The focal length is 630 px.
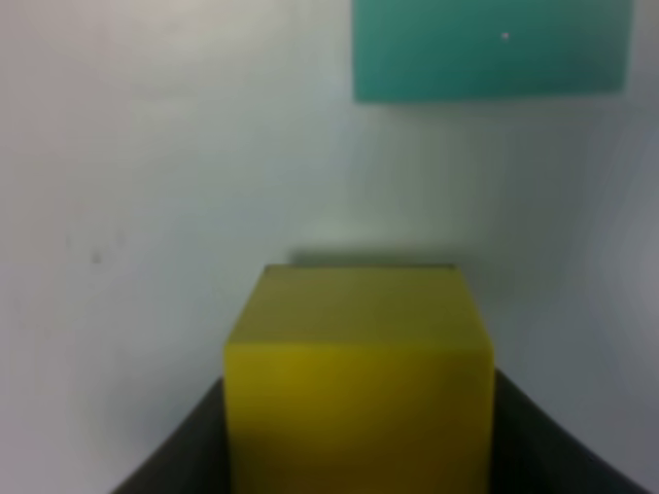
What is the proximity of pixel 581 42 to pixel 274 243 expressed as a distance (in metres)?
0.067

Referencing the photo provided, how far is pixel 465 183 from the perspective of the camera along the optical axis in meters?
0.120

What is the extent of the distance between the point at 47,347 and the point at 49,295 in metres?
0.012

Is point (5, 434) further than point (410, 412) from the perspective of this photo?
Yes

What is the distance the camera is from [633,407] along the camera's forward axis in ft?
0.450

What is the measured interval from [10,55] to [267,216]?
5.4 centimetres

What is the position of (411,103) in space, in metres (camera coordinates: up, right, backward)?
(0.027, 0.015, -0.116)

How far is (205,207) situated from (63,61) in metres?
0.036

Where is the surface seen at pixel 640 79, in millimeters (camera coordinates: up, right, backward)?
(31, 56, -115)

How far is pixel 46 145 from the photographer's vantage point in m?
0.120

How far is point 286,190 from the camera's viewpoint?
0.400ft

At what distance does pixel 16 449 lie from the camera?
0.139m

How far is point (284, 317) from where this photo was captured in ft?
0.357

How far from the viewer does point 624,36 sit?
0.113 m

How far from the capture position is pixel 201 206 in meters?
0.123

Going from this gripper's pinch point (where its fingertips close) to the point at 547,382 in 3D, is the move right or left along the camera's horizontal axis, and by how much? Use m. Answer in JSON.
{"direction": "right", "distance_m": 0.044}

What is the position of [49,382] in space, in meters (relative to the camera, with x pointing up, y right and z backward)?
(-0.029, -0.060, -0.135)

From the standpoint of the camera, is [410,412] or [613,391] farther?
[613,391]

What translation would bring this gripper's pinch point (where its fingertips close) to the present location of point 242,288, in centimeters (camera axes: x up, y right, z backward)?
(2.1, -2.1, -0.9)

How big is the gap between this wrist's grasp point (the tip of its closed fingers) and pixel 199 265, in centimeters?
4.0

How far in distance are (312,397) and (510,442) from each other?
0.109ft

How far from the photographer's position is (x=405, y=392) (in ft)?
0.334

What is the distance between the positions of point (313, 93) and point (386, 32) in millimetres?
17

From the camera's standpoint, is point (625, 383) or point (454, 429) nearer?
point (454, 429)
